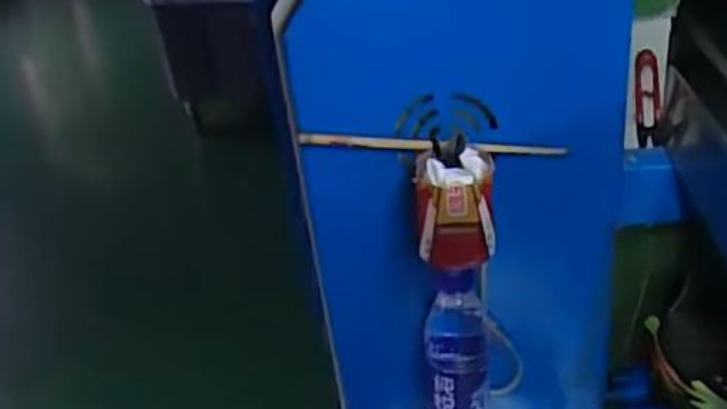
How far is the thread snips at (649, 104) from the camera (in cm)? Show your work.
Opposite edges: (645, 48), (647, 146)
Real size ≈ 8.7 cm
Size in pixels = √((647 - 645)² + (146 - 48)²) = 98 px
Focal length ≈ 840 px
Depth = focal length · real size / size in pixels = 840 · 8.7 / 98 = 74.6 cm
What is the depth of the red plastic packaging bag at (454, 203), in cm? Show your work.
Opposite edges: (457, 134), (461, 270)
Real size ≈ 11.5 cm
Size in pixels = √((461 - 457)² + (270 - 134)²) = 136 px
Depth = focal length · real size / size in pixels = 840 · 11.5 / 136 = 71.0 cm
